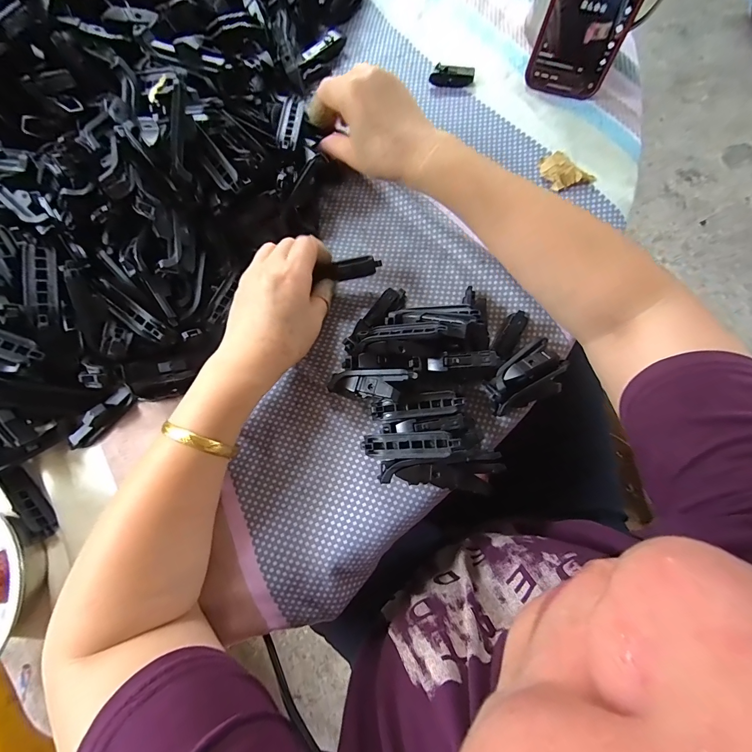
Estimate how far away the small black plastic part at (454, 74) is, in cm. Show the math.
Endpoints: (430, 74), (473, 80)
Physical size ≈ 4.6 cm
Apparent size = sqrt((473 - 430)^2 + (80 - 74)^2) = 43 px
Focal length ≈ 350 px
Distance from the camera = focal length * physical size / apparent size = 350 * 4.6 / 43 = 37.4 cm
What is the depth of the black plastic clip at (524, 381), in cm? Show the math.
Endpoints: (486, 394), (564, 359)
Physical size ≈ 6.9 cm
Apparent size = sqrt((564 - 486)^2 + (394 - 359)^2) = 85 px
Distance from the camera = focal length * physical size / apparent size = 350 * 6.9 / 85 = 28.4 cm
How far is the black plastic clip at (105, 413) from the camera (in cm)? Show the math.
Endpoints: (69, 445), (132, 392)
Physical size ≈ 6.8 cm
Apparent size = sqrt((132 - 69)^2 + (445 - 392)^2) = 82 px
Distance from the camera = focal length * physical size / apparent size = 350 * 6.8 / 82 = 29.0 cm
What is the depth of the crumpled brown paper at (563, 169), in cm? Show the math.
Endpoints: (549, 154), (588, 185)
Physical size ≈ 4.8 cm
Apparent size = sqrt((588 - 549)^2 + (185 - 154)^2) = 50 px
Distance from the camera = focal length * physical size / apparent size = 350 * 4.8 / 50 = 33.6 cm
